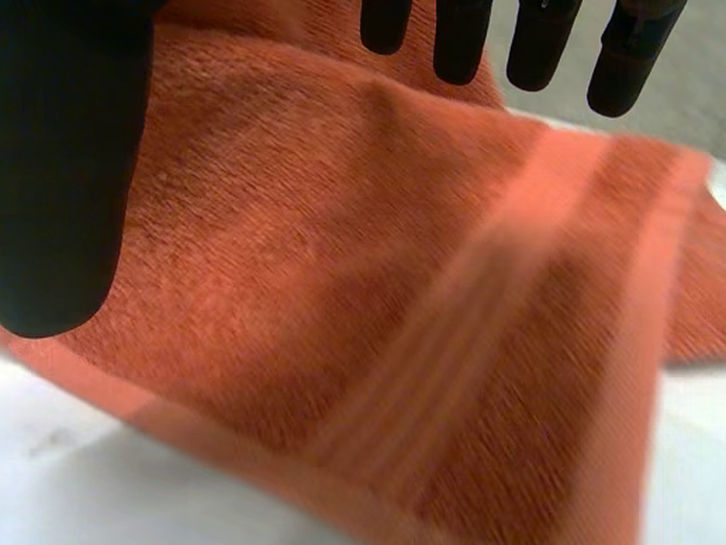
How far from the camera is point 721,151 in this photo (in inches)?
23.68

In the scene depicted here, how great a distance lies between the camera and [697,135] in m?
0.611

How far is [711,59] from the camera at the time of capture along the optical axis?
0.582 m

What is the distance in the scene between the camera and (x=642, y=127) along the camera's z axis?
646 millimetres

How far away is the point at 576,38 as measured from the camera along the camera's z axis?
0.660 meters

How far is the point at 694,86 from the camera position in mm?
600

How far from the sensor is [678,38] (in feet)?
1.952

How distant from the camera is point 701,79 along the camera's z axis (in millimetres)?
594
